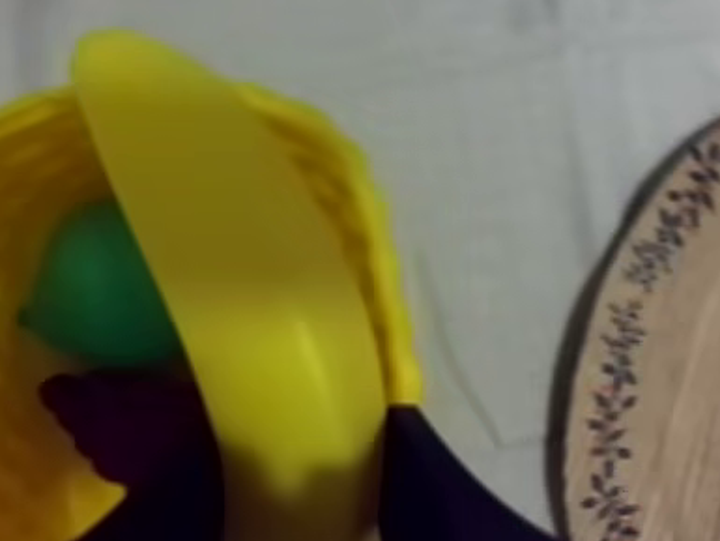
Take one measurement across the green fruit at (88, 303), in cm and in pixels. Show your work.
Physical size ≈ 5.7 cm
Endpoints: (56, 231), (116, 366)
Size in the image = √((116 - 56)² + (366 - 231)²) = 148 px
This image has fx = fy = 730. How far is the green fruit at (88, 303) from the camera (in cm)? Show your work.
Distance = focal length · physical size / size in the image = 730 · 5.7 / 148 = 28.1 cm
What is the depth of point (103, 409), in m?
0.275
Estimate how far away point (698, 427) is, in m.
0.291
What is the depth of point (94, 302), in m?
0.262
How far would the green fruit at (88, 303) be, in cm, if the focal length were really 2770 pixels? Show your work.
Distance = focal length · physical size / size in the image = 2770 · 5.7 / 148 = 106.7 cm
